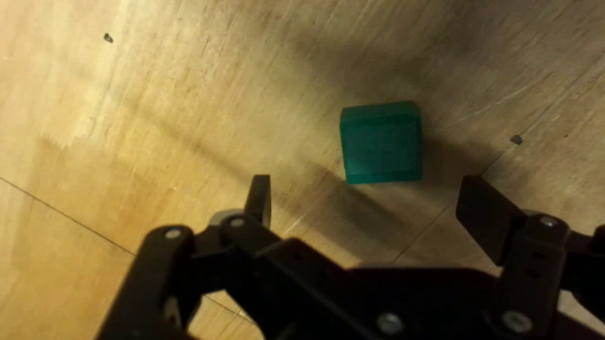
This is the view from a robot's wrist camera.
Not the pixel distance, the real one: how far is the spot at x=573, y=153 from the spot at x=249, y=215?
18.7 cm.

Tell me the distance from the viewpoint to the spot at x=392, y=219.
22.7 cm.

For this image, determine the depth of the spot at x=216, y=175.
23.7 cm.

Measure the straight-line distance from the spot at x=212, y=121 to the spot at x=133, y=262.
14.3 cm.

